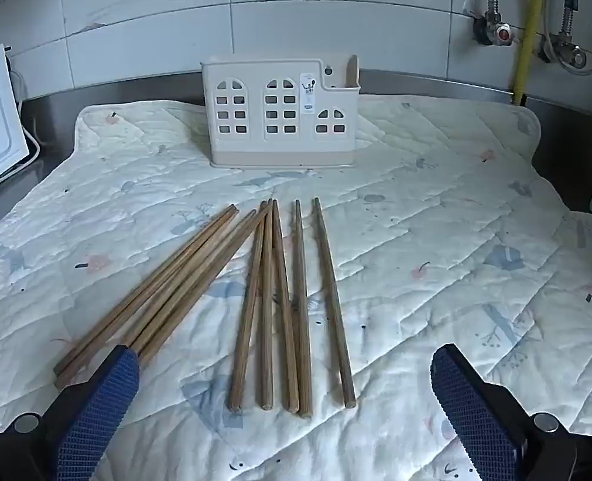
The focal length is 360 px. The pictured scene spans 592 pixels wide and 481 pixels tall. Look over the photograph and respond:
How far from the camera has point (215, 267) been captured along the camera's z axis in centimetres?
29.4

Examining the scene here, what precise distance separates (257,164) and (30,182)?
1.366 ft

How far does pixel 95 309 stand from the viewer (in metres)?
0.256

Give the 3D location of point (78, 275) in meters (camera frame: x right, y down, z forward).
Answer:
(-0.200, 0.032, 0.288)

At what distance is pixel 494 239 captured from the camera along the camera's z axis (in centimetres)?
32.9

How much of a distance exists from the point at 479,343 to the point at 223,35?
52.8 centimetres

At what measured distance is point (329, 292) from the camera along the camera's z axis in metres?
0.272

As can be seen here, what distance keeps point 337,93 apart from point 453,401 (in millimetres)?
389

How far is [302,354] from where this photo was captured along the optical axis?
222 millimetres

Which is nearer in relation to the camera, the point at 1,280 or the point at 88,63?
the point at 1,280

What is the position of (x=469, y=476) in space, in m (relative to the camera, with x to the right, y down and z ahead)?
(0.097, 0.129, 0.150)

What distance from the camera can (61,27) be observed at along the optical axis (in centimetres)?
47.7

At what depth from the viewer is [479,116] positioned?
47.1 cm

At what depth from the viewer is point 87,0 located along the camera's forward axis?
448 mm

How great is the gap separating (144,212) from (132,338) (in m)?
0.180

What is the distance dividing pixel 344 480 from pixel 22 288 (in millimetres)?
318

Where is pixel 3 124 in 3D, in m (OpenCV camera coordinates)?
(-0.532, -0.217, 0.473)

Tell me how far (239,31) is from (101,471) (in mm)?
560

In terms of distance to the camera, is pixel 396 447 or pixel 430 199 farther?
pixel 430 199

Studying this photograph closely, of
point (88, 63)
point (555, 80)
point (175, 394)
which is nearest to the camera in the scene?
point (175, 394)

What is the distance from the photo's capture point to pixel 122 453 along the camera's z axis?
164 mm

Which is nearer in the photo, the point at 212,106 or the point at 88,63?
the point at 212,106

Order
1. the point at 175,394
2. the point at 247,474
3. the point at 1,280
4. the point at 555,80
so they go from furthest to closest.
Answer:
the point at 555,80 → the point at 1,280 → the point at 175,394 → the point at 247,474
